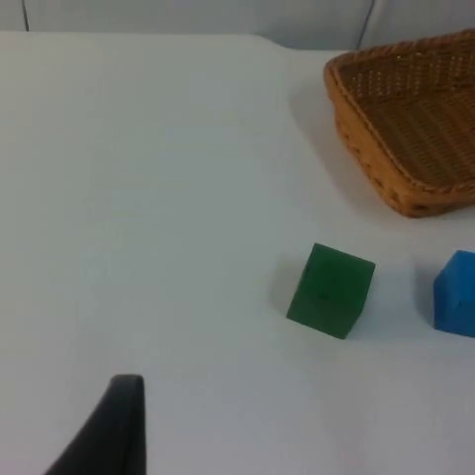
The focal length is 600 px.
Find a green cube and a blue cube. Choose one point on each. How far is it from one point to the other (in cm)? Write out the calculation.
Green cube: at (329, 301), depth ≈ 46.2 cm
Blue cube: at (453, 286), depth ≈ 48.3 cm
Gap across the image ≈ 10.4 cm
Depth gap = 48.3 − 46.2 = 2.1 cm
Total distance = √(gap across the image² + depth gap²) = √(10.4² + 2.1²) = 10.6 cm
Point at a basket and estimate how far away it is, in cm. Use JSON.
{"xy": [403, 96], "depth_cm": 65.0}
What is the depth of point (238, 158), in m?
0.610
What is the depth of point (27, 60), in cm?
68.2
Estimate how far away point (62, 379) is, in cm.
46.6
